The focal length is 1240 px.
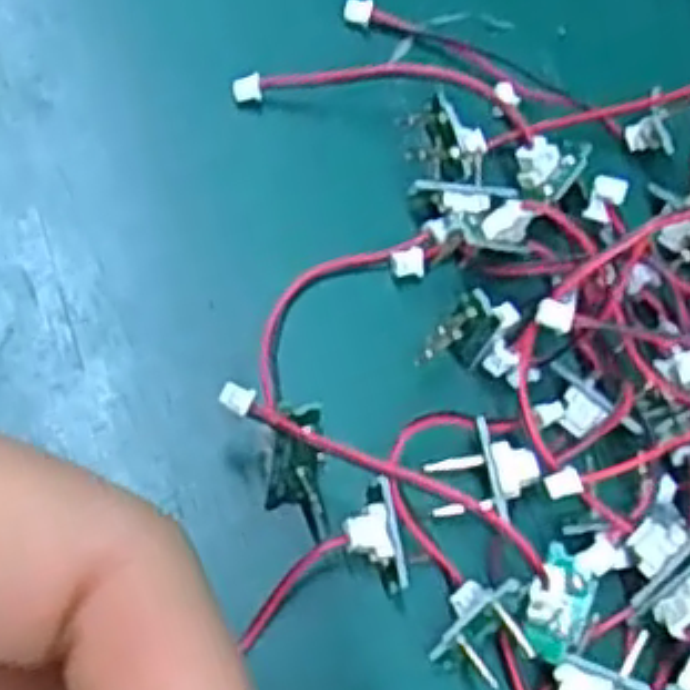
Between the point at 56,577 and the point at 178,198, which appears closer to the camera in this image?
the point at 56,577

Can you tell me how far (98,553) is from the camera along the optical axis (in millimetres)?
110

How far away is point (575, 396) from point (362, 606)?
1.79 inches

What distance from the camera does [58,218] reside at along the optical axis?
0.649 ft

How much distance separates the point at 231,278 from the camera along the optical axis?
0.198 m

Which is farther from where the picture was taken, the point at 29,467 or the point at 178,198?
the point at 178,198

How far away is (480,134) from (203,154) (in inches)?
1.83

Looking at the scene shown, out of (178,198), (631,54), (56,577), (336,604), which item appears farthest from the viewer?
(631,54)

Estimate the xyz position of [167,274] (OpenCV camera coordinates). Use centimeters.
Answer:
(-2.9, -1.1, 19.7)

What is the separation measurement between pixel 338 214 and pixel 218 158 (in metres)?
0.023

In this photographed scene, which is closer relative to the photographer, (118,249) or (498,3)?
(118,249)

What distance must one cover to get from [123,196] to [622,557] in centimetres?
9.6

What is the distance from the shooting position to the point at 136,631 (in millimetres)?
109

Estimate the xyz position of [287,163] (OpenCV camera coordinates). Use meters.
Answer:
(-0.010, -0.031, 0.208)

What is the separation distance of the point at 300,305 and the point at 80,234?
0.037m

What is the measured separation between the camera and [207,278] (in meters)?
0.198

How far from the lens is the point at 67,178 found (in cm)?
20.1

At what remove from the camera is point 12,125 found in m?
0.204

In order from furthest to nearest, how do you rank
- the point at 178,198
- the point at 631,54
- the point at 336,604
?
the point at 631,54, the point at 178,198, the point at 336,604

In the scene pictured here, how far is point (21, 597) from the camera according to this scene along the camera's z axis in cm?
11.0

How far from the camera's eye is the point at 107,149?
0.672ft

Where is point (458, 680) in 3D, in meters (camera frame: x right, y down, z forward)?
(0.016, 0.047, 0.177)
